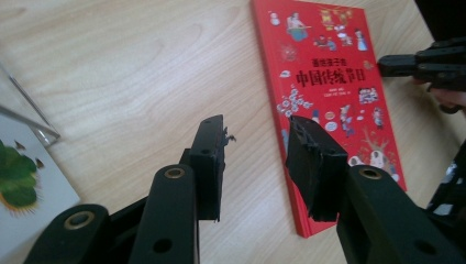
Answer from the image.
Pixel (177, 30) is 0.0 centimetres above the tabletop.
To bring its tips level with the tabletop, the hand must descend 10.3 centimetres.
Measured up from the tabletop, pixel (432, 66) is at 5.1 centimetres.
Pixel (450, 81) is 6.3 centimetres above the tabletop.
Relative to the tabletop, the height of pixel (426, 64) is 4.6 centimetres.
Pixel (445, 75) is 6.1 centimetres above the tabletop.
